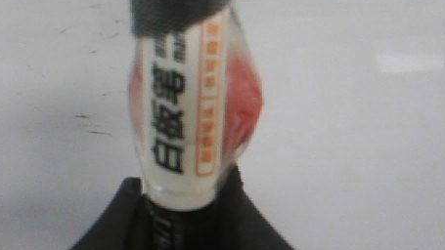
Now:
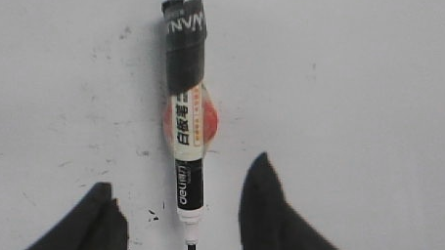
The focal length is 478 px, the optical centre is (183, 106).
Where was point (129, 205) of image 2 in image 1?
hidden
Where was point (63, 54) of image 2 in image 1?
out of view
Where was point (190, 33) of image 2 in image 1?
out of view
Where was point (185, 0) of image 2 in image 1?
out of view
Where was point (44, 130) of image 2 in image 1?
out of view
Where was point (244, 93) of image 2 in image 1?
out of view
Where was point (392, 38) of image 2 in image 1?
out of view
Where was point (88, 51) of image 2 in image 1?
out of view
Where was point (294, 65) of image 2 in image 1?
out of view
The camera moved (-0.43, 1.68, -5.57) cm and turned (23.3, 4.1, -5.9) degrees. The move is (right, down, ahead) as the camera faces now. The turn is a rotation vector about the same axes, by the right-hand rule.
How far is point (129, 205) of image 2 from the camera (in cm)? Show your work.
Match in image 1: hidden, so can't triangulate
Estimated depth ≈ 28.4 cm
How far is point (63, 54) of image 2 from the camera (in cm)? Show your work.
Match in image 1: out of view, so can't triangulate
Estimated depth ≈ 26.1 cm
